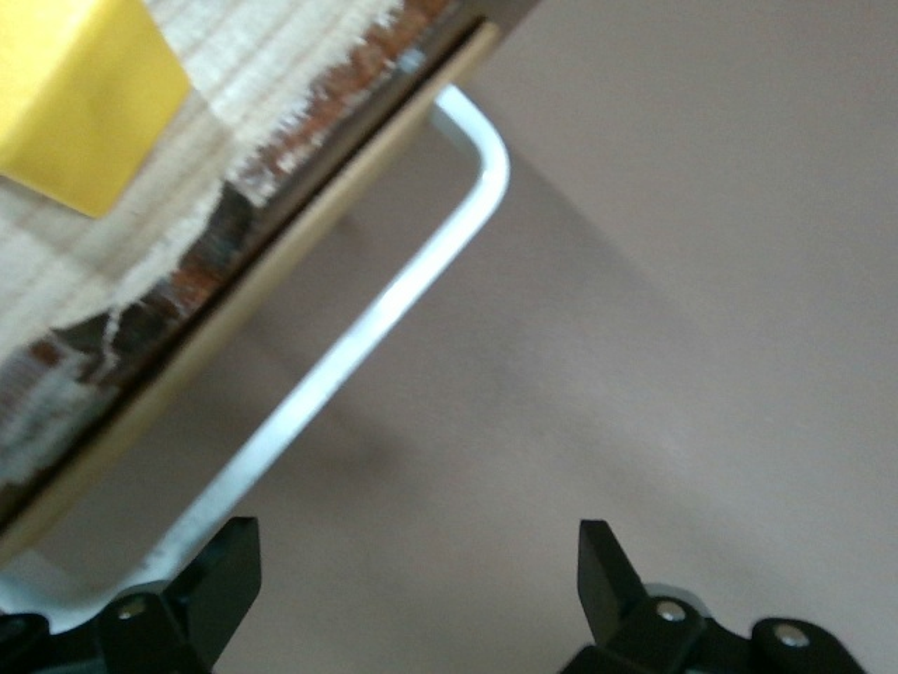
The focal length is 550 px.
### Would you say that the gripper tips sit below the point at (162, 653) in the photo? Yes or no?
No

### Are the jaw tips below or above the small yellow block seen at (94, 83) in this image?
Below

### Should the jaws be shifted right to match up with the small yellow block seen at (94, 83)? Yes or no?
No

